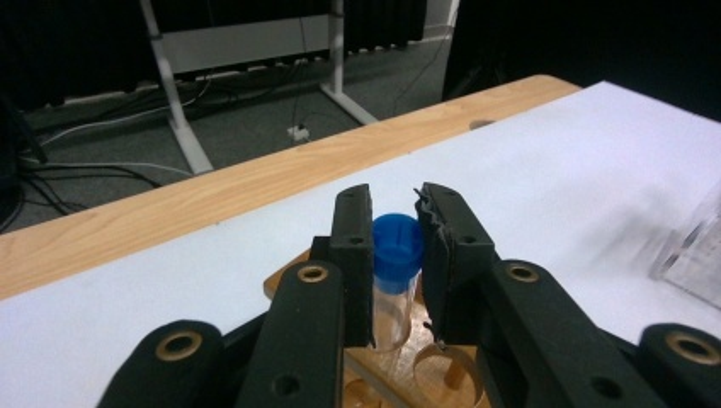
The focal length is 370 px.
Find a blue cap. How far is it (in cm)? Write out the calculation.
Pixel: (397, 228)
Endpoints: (397, 215), (397, 293)
Span in pixels = 293 - 215 = 78 px
Physical span ≈ 2.0 cm
Depth = focal length * physical span / span in pixels = 370 * 2.0 / 78 = 9.5 cm
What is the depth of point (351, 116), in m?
1.733
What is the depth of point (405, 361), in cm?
12.4
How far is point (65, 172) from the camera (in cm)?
134.2
